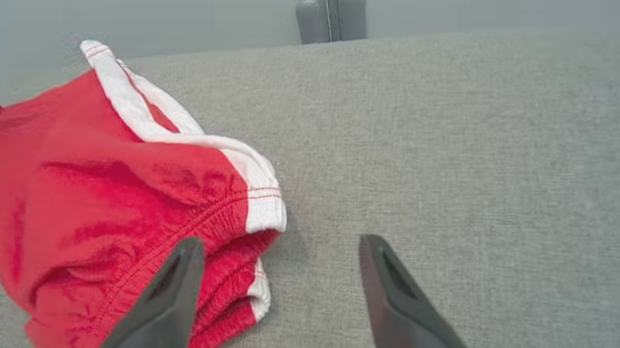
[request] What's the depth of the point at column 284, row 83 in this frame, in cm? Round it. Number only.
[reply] 29
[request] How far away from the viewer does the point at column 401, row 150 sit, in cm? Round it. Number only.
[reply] 24
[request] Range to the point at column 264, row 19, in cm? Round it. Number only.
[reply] 65
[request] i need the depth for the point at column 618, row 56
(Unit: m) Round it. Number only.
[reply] 0.26
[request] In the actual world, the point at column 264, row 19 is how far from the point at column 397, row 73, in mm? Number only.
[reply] 430
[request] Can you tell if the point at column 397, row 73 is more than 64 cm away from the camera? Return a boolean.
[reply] false
